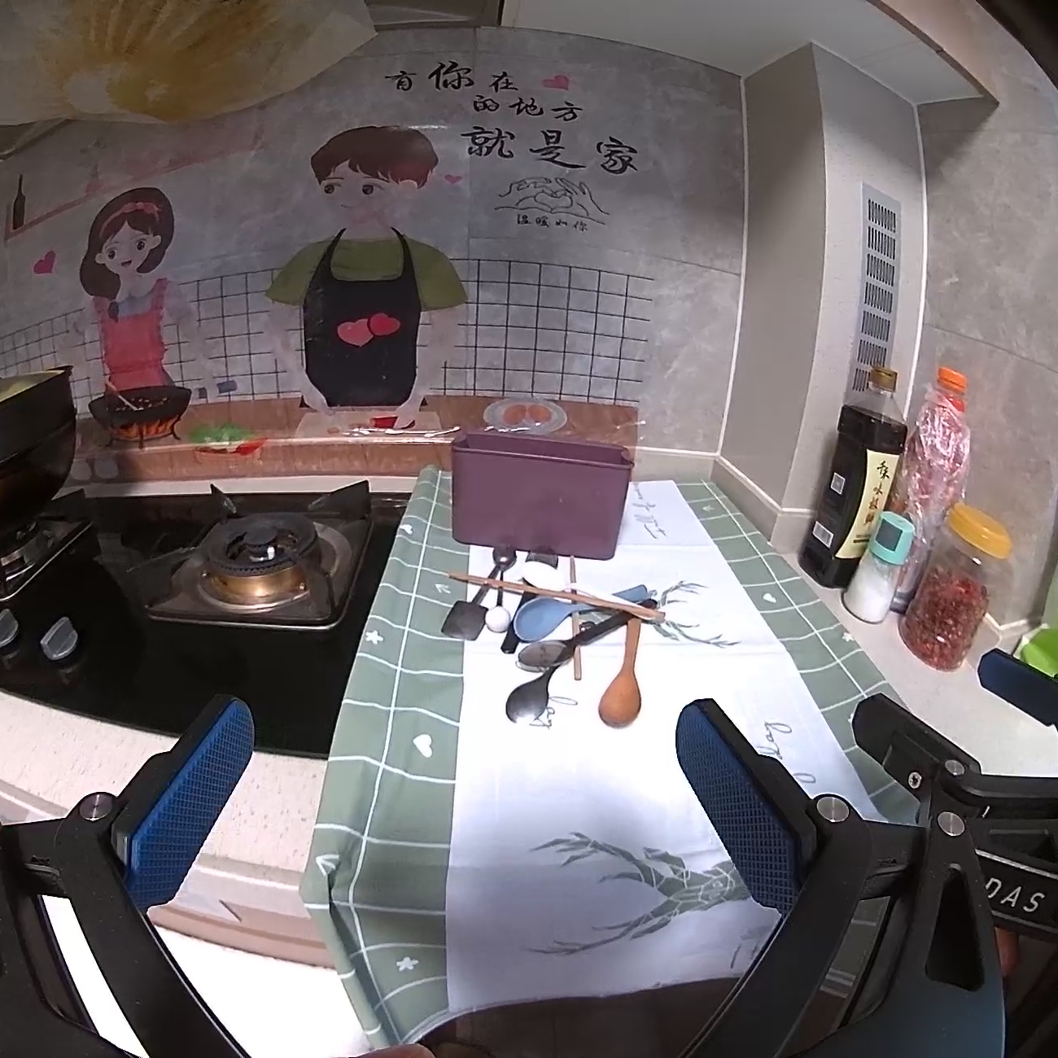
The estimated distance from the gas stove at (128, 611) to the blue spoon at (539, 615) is 40 cm.
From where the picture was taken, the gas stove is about 41 cm away.
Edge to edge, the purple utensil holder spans 18 cm.
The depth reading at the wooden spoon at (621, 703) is 34 cm.
